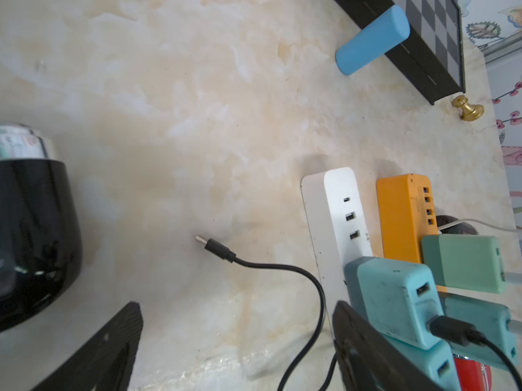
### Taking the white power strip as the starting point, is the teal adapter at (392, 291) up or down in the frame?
down

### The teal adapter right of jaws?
yes

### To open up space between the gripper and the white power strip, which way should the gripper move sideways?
left

